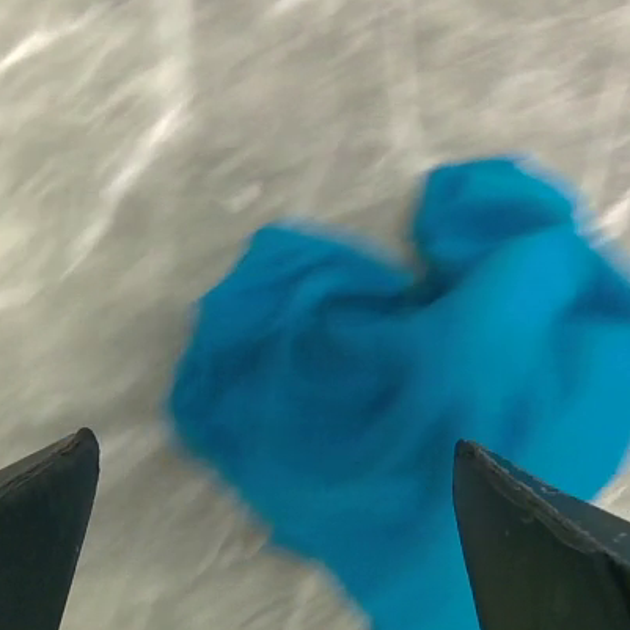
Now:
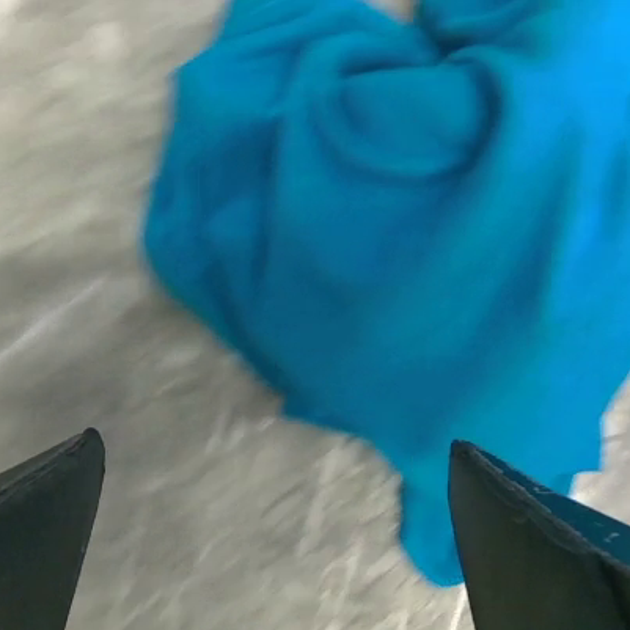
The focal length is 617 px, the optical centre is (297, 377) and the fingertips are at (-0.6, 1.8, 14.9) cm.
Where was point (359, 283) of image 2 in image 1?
[322, 456]
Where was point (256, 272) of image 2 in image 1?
[251, 436]
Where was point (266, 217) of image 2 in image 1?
[262, 397]
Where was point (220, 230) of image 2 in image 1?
[229, 401]
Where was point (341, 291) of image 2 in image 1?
[308, 461]
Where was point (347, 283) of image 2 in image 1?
[311, 460]
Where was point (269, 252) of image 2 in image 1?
[260, 424]
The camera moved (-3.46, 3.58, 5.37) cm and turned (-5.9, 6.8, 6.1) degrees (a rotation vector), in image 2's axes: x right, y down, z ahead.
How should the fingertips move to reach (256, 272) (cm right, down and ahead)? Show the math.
Match in image 1: (251, 436)
Lens distortion: small
Without the rotation = (251, 436) rotated by (5.9, -6.8, -6.1) degrees = (180, 381)
Parallax in y = 381 − 272 = 109 px
Pixels from centre = 381 − 377 = 4 px
Depth = (focal length × move down − pixels from centre × move ahead) / parallax = (617 × 3.58 − 4 × 5.37) / 109 = (2208.86 − 21.48) / 109 = 2187.38 / 109 = 20.1 cm
Right of the camera = (x − centre x) × depth / focal length = (256 − 297) × 20.1 / 617 = -1.3 cm
Down from the camera = (y − centre y) × depth / focal length = (272 − 377) × 20.1 / 617 = -3.4 cm
From the fingertips = (right, down, depth) − fingertips = (-1.3, -3.4, 20.1) − (-0.6, 1.8, 14.9) = (-0.7, -5.2, 5.2) cm
Between the fingers? no
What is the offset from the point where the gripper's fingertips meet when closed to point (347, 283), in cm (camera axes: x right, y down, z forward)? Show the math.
Match in image 1: (311, 460)
Lens distortion: small
Without the rotation = (311, 460) rotated by (5.9, -6.8, -6.1) degrees = (243, 398)
Parallax in y = 398 − 283 = 115 px
Pixels from centre = 398 − 377 = 21 px
Depth = (focal length × move down − pixels from centre × move ahead) / parallax = (617 × 3.58 − 21 × 5.37) / 115 = (2208.86 − 112.77) / 115 = 2096.09 / 115 = 18.2 cm
Right of the camera = (x − centre x) × depth / focal length = (347 − 297) × 18.2 / 617 = 1.5 cm
Down from the camera = (y − centre y) × depth / focal length = (283 − 377) × 18.2 / 617 = -2.8 cm
From the fingertips = (right, down, depth) − fingertips = (1.5, -2.8, 18.2) − (-0.6, 1.8, 14.9) = (2.1, -4.6, 3.3) cm
Between the fingers? no
